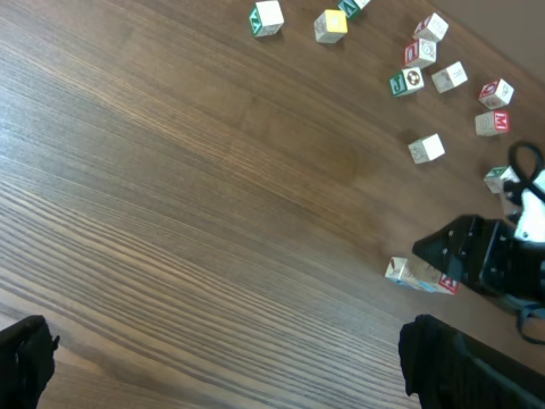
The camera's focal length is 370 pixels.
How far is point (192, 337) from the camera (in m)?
0.426
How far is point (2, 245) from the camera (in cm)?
37.8
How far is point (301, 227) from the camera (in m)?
0.475
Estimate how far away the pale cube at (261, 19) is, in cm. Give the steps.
Real size ≈ 4.1 cm
Edges: (250, 19), (283, 19)
Size in pixels = 283 - 250 = 33 px
Depth = focal length * real size / size in pixels = 370 * 4.1 / 33 = 46.0 cm
